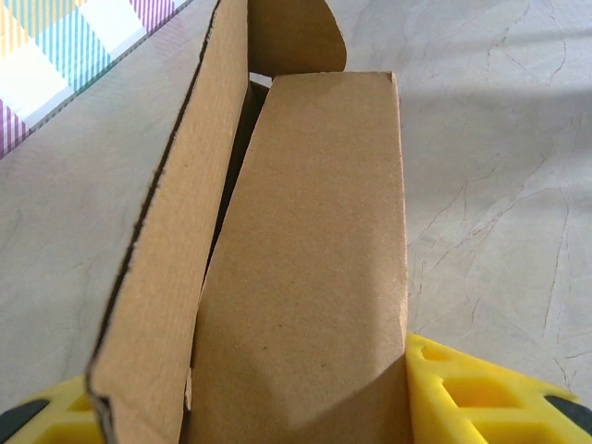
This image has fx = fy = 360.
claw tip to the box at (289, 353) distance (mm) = 20
